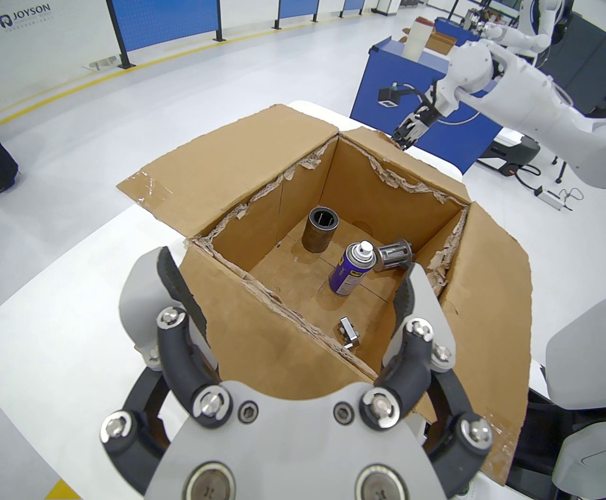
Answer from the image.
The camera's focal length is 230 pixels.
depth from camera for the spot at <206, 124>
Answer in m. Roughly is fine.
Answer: About 1.80 meters
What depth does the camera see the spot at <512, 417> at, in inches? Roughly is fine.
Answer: About 7 inches
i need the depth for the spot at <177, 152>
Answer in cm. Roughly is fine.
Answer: About 27 centimeters
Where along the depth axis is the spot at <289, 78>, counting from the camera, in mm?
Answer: About 2560 millimeters
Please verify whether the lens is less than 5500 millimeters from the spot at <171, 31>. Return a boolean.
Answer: True
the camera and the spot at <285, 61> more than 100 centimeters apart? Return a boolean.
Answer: True
